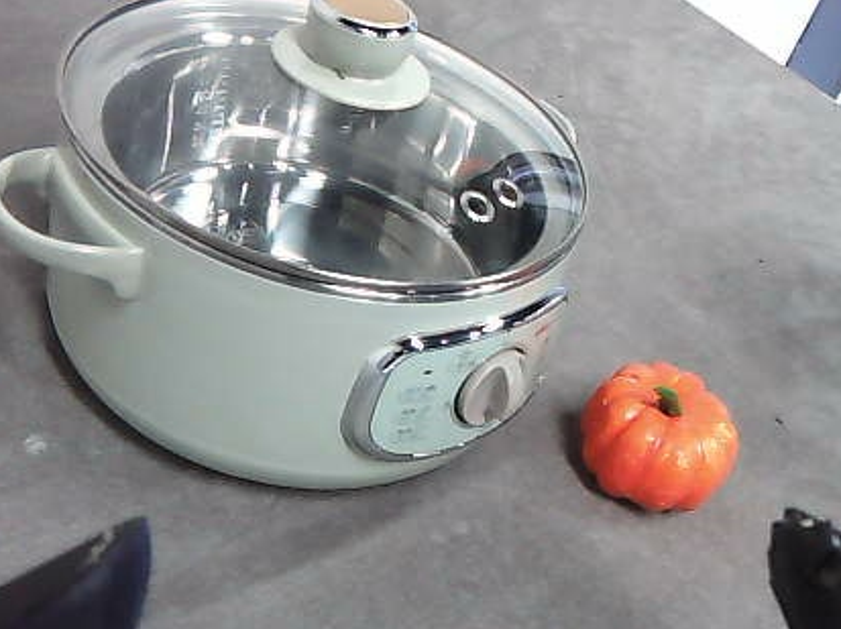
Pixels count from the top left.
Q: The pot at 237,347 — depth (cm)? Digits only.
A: 36.0
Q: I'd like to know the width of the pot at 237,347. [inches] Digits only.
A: 9.7
